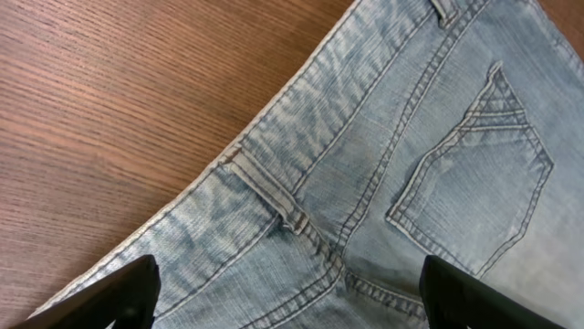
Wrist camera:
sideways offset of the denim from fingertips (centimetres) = right by 7.6
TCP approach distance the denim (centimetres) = 10.7
